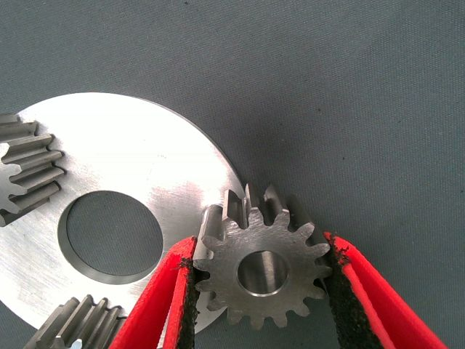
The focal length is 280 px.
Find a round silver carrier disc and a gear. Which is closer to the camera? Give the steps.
Round silver carrier disc: pixel (128, 145), depth: about 12.1 cm
Gear: pixel (264, 269), depth: about 8.9 cm
Compare the depths: 8.9 < 12.1
Answer: gear
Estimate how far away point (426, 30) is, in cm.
11.9
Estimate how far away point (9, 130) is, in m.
0.103
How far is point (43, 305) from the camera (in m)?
0.141
